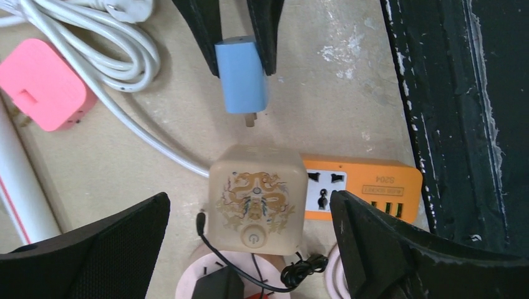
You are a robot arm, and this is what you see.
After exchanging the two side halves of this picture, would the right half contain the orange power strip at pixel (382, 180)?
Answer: no
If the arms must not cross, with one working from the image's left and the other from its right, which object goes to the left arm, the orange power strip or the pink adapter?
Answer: the pink adapter
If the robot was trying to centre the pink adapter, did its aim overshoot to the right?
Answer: yes
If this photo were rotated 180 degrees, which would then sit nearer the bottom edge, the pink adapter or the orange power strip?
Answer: the pink adapter
